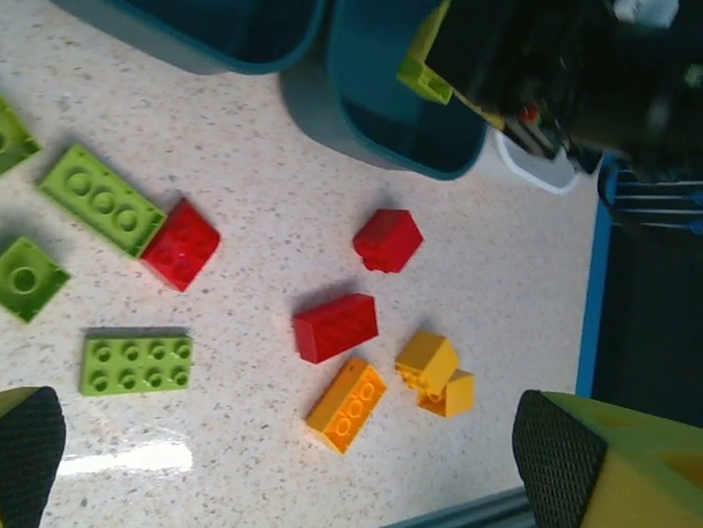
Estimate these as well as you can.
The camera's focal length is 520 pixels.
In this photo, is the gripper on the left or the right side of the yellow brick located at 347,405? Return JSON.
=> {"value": "left"}
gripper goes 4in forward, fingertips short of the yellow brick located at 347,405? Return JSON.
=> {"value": true}
